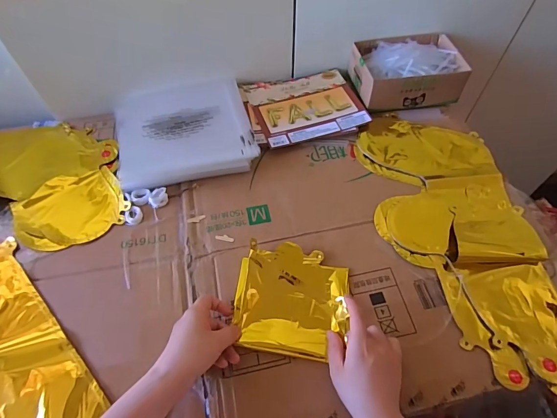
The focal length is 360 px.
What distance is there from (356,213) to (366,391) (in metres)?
0.26

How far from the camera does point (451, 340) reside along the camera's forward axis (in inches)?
17.71

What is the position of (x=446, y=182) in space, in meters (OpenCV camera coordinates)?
(0.269, -0.043, 0.574)

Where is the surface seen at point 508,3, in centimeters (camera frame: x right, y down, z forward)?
(43.0, -38.4, 66.9)

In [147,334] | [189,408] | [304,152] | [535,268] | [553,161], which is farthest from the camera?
[553,161]

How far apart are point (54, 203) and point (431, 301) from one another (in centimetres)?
56.9

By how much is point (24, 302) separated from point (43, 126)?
0.34 meters

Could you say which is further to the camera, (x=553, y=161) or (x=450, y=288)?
(x=553, y=161)

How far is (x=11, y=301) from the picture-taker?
469 mm

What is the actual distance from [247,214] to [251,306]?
0.483 ft

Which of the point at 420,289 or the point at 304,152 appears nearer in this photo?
the point at 420,289

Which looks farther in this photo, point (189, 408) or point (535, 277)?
point (535, 277)

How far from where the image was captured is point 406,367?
437 mm

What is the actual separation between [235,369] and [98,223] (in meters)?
0.29

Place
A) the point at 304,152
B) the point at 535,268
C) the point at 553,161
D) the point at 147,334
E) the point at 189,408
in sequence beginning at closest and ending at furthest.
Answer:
the point at 189,408 → the point at 147,334 → the point at 535,268 → the point at 304,152 → the point at 553,161

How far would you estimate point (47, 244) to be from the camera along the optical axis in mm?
516

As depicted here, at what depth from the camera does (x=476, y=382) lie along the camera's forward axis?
425 mm

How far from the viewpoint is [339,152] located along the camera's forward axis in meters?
0.62

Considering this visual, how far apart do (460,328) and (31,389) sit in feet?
1.70

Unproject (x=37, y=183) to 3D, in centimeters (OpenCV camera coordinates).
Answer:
(-38.0, -4.1, 56.6)

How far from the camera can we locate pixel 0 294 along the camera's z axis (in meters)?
0.47

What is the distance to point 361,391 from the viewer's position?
0.38 m

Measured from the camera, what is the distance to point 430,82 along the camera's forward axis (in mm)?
632
